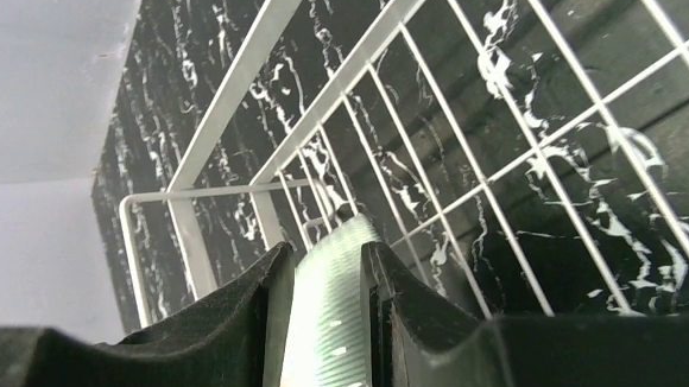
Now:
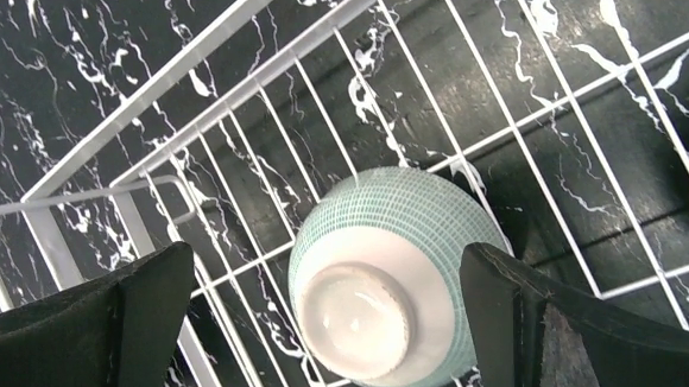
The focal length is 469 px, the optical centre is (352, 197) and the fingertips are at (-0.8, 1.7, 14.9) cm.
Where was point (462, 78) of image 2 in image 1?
[621, 21]
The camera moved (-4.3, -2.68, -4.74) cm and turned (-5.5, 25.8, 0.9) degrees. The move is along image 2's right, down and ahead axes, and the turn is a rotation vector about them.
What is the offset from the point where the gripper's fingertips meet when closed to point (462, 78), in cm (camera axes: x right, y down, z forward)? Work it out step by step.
Match in image 1: (621, 21)
Lens distortion: small
With the camera's turn undone = (621, 21) rotated by (5.5, -25.8, -0.9) degrees = (387, -8)
Parallax in y = -8 − 78 = -86 px
Pixels from centre = -8 − 197 = -205 px
Depth = (focal length × move down − pixels from centre × move ahead) ÷ parallax = (469 × (-2.68) − (-205) × (-4.74)) ÷ (-86) = (-1256.92 − 971.7) ÷ (-86) = -2228.62 ÷ (-86) = 25.9 cm
Right of the camera = (x − centre x) × depth ÷ focal length = (462 − 352) × 25.9 ÷ 469 = 6.1 cm
Down from the camera = (y − centre y) × depth ÷ focal length = (78 − 197) × 25.9 ÷ 469 = -6.6 cm
Offset = (right, down, depth) − fingertips = (6.1, -6.6, 25.9) − (-0.8, 1.7, 14.9) = (6.9, -8.3, 11.0) cm
Would closing now pinch that exact spot? no
